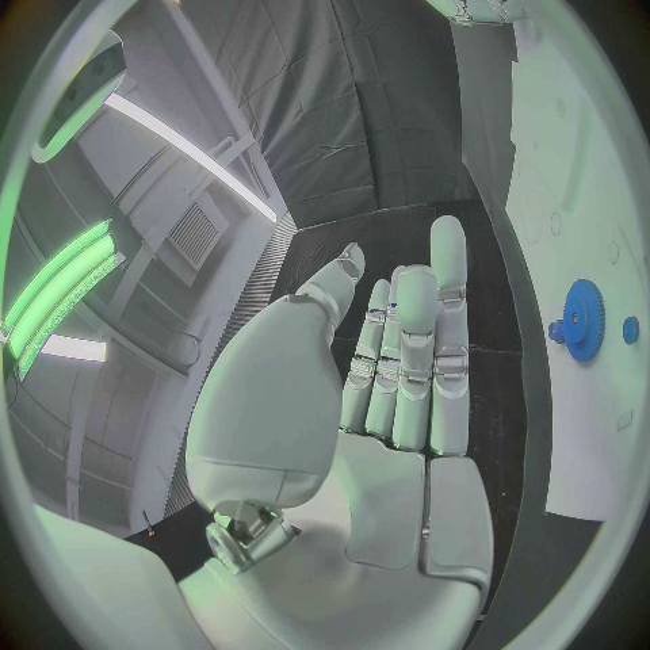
point (x=172, y=392) camera range (inches):
46
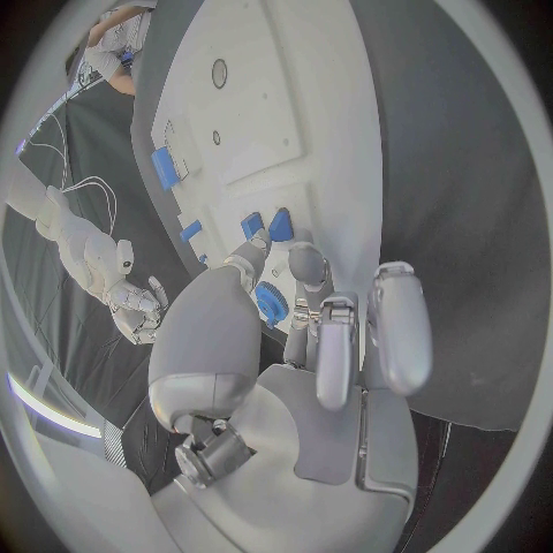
point (x=341, y=222) camera range (inches):
4
